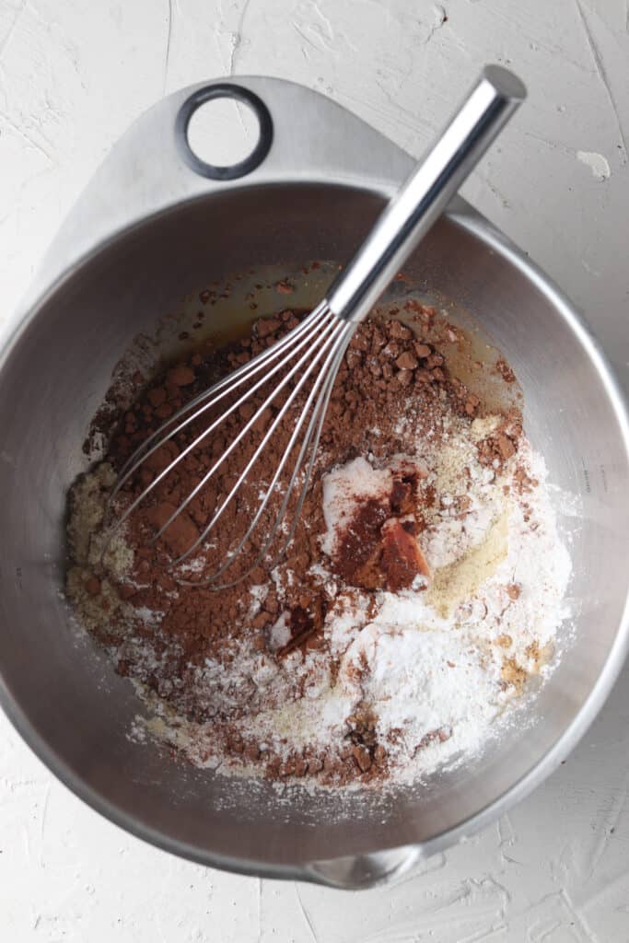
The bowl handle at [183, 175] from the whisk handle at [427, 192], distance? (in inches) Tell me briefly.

Best guess: 4.0 inches.

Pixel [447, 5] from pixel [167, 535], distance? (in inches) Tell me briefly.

Best guess: 10.7 inches.

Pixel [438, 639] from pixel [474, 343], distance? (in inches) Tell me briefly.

Best guess: 5.3 inches.

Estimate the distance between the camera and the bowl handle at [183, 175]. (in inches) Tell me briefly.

17.8 inches, roughly.

